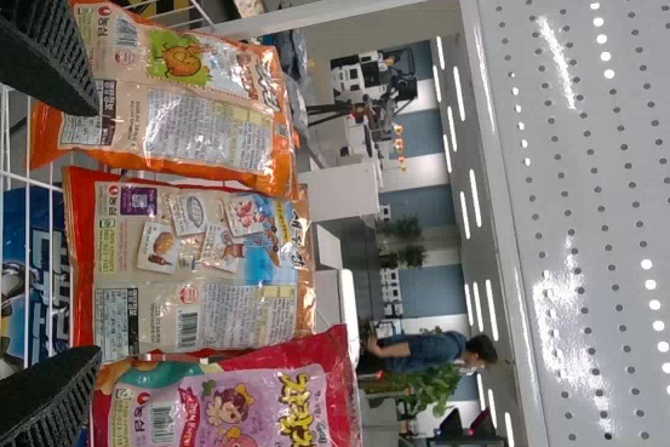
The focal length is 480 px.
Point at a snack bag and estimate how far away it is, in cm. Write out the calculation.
Position in the image: (248, 437)
Edges: (93, 423), (359, 423)
Apparent size = 359 - 93 = 266 px
Actual size ~ 20.8 cm
Depth = focal length * actual size / apparent size = 480 * 20.8 / 266 = 37.5 cm
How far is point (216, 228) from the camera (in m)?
0.415
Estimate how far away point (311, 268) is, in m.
0.471
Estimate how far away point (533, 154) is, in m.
0.406
